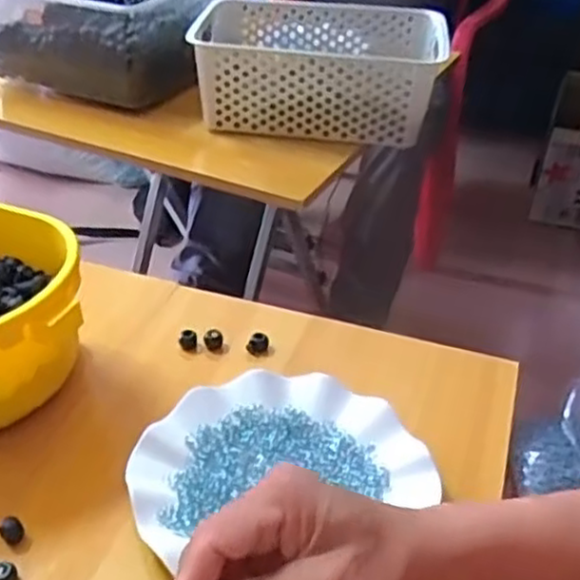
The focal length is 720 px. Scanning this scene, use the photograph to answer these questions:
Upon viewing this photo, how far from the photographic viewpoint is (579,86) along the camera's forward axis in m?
1.662

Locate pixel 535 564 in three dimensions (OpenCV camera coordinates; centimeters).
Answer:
(11.9, 13.3, 34.5)

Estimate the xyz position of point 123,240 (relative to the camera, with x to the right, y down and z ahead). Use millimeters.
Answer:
(-386, -114, 1665)

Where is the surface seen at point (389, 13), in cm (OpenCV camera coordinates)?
(13.2, -36.7, 99.9)

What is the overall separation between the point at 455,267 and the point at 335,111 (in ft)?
2.665

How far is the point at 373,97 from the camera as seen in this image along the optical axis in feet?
2.905

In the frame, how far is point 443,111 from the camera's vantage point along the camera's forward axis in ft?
4.684

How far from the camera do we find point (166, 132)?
3.090 feet

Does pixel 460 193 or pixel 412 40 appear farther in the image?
pixel 460 193

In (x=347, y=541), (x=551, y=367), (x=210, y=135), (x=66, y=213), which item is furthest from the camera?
(x=66, y=213)

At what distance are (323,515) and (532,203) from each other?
1596mm

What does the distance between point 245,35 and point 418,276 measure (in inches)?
28.21

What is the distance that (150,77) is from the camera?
0.975 meters

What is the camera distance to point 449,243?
163.2 cm

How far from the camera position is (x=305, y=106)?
895 millimetres

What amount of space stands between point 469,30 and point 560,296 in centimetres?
59.7

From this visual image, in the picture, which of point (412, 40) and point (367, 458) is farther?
point (412, 40)

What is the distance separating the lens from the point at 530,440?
1.096 meters

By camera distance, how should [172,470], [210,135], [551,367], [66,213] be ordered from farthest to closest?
[66,213] → [551,367] → [210,135] → [172,470]

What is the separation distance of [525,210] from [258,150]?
1038mm

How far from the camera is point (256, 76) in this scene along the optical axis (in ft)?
2.878

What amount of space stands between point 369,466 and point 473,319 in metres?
1.180

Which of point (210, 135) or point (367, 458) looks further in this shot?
point (210, 135)
